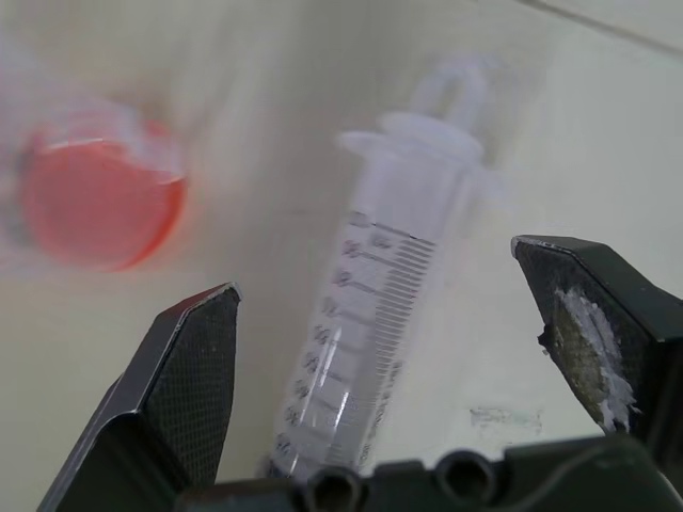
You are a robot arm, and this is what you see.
* **3D distance between pixel <286, 29> and pixel <558, 111>:** 9.7 cm
* **pixel <287, 413>-pixel <191, 214> closer to camera:** pixel <287, 413>
* **pixel <435, 355> depth estimate:** 13.1 cm
